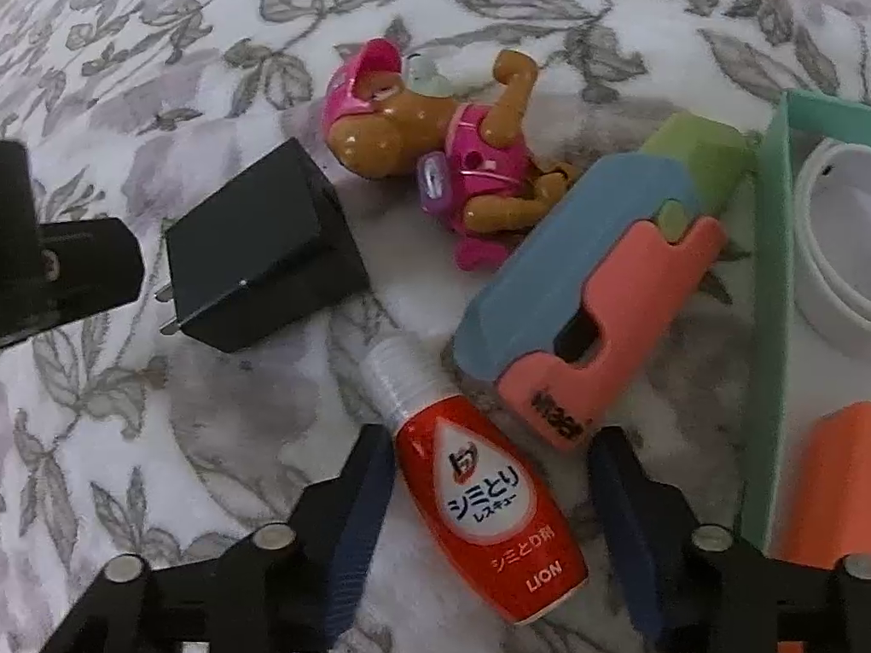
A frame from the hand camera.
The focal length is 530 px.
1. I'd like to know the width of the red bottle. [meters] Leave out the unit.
0.025
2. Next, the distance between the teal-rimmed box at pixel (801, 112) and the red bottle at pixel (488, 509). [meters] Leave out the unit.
0.132
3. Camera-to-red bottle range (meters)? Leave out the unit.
0.103
